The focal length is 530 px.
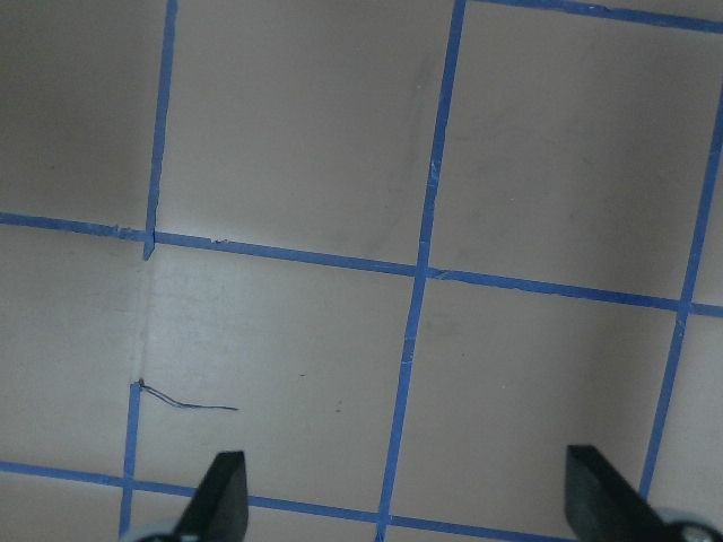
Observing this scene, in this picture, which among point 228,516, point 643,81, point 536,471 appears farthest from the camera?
point 536,471

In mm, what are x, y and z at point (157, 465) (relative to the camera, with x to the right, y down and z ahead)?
(-197, 186, 501)

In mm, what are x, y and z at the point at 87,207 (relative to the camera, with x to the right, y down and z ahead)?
(-248, -57, 472)

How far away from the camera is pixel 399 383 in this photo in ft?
1.592

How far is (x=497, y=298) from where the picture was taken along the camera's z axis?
474 mm

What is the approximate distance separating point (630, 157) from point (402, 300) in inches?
9.22

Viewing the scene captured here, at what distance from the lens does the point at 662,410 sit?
48.3 cm

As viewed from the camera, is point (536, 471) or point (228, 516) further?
point (536, 471)

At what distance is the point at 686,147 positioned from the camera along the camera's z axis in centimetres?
45.3

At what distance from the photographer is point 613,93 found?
1.474 ft

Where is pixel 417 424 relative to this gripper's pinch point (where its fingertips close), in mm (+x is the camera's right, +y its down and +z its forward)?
(38, 85, 329)

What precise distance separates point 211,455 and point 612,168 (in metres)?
0.449

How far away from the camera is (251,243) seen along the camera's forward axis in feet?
1.549

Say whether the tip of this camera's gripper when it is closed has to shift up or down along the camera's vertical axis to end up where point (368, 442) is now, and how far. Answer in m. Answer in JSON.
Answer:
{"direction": "down", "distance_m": 0.103}

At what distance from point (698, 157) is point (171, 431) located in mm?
537

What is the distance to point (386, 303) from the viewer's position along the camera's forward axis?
476mm

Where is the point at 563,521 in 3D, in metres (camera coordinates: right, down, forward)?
(0.189, 0.238, 0.498)

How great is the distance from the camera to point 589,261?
1.534ft

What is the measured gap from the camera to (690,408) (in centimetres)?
48.2

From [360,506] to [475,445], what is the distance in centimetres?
12.3

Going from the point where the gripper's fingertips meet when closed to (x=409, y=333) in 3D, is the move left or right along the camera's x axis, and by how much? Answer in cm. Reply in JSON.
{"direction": "right", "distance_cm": 3.0}

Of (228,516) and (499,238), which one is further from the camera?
(499,238)

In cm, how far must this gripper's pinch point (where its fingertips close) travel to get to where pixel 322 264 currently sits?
32.3

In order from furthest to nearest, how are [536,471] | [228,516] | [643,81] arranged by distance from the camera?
[536,471], [643,81], [228,516]

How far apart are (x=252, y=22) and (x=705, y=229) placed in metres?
0.434

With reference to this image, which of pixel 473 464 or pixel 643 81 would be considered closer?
pixel 643 81

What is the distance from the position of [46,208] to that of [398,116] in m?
0.325
